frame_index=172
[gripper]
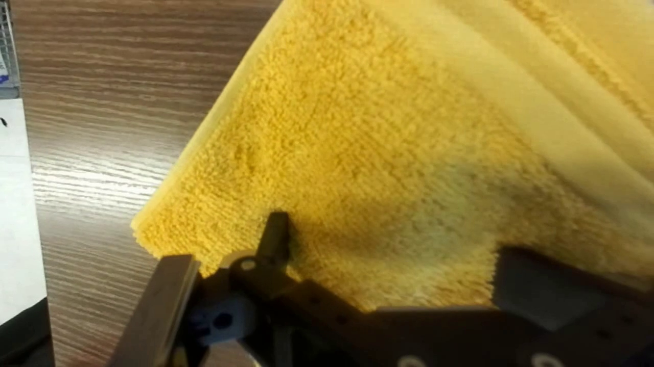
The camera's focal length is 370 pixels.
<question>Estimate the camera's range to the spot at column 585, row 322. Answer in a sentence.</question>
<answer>The depth at the spot at column 585, row 322 is 3.3 in.</answer>
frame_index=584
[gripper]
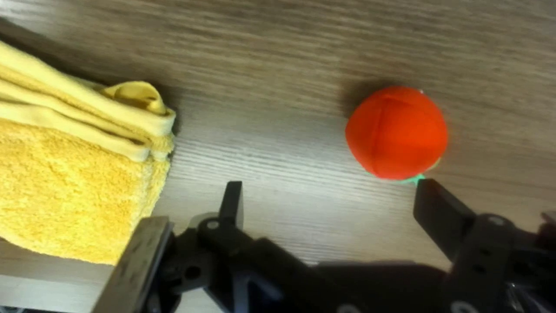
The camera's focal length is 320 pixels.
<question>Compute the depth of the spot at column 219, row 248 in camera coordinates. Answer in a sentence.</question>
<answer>The spot at column 219, row 248 has a depth from the camera of 4.0 in.</answer>
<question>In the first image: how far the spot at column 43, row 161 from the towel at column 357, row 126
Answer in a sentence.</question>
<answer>The 3D distance between the spot at column 43, row 161 and the towel at column 357, row 126 comes to 7.4 in.</answer>
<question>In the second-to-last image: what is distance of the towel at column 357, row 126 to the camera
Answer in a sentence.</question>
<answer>The picture puts the towel at column 357, row 126 at a depth of 5.5 in.</answer>
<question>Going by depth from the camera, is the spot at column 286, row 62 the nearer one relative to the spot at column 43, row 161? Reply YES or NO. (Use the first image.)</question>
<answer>YES</answer>
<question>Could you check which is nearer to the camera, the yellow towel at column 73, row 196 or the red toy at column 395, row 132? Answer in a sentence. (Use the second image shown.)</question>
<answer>Checking the yellow towel at column 73, row 196 against the red toy at column 395, row 132, the one with less depth is the red toy.</answer>
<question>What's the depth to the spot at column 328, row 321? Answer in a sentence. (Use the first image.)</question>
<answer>The estimated depth of the spot at column 328, row 321 from the camera is 3.4 in.</answer>
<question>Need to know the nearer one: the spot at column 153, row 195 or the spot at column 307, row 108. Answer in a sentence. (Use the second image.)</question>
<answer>Of the spot at column 153, row 195 and the spot at column 307, row 108, the one in front from the camera's view is the spot at column 307, row 108.</answer>
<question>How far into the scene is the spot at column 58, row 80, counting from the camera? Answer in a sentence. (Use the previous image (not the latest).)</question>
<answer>The depth of the spot at column 58, row 80 is 7.7 in.</answer>
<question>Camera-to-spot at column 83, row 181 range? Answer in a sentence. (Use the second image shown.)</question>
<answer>In camera coordinates, the spot at column 83, row 181 has a depth of 8.4 in.</answer>
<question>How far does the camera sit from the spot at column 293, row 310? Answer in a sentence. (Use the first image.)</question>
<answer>The camera sees the spot at column 293, row 310 at a depth of 3.6 in.</answer>
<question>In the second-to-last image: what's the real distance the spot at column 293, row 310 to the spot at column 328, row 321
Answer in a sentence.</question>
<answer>The Euclidean distance from the spot at column 293, row 310 to the spot at column 328, row 321 measures 0.4 in.</answer>
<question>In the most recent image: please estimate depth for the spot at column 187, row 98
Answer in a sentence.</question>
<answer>The distance between the lens and the spot at column 187, row 98 is 7.5 in.</answer>
